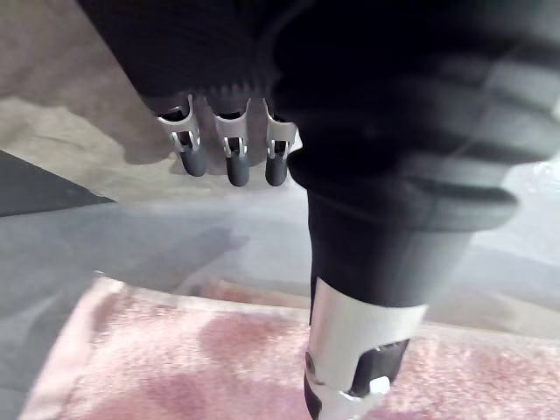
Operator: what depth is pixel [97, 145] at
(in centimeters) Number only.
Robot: 14.7
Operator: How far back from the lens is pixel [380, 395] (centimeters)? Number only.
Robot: 7.4
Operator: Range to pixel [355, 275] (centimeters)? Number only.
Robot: 6.2
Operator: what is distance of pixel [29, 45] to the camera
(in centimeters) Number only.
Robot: 8.4
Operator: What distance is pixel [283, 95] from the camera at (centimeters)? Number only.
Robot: 6.3
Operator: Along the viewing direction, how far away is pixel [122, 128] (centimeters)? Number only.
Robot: 13.6
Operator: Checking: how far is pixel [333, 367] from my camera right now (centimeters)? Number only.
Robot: 7.0
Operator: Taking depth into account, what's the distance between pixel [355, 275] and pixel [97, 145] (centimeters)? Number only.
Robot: 15.8
